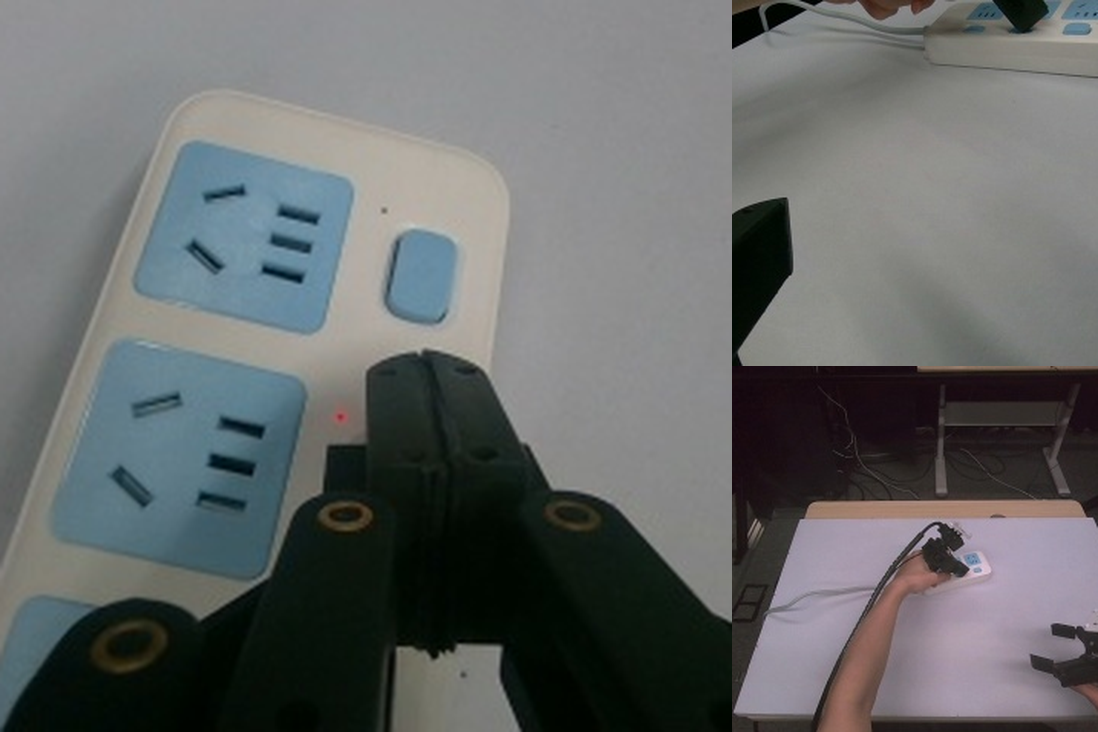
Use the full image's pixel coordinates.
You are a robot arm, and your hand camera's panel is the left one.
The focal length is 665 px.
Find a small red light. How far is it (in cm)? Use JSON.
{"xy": [342, 415], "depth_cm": 11.6}
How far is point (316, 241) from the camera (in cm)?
12.6
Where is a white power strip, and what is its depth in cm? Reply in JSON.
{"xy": [171, 351], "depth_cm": 11.5}
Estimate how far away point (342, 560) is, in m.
0.07
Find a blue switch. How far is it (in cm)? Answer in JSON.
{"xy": [421, 275], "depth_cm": 12.6}
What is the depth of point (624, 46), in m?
0.19
